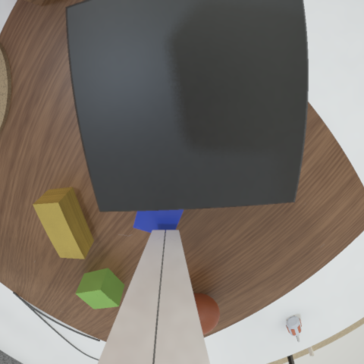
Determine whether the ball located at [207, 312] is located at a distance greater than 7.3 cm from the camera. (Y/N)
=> Y
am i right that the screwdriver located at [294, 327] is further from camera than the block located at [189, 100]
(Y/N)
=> Y
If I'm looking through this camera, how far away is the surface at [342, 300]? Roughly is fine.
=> ~20 cm
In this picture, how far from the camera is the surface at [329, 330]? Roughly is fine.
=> ~26 cm
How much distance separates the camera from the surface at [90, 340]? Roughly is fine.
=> ~26 cm
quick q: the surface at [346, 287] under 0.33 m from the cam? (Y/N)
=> Y
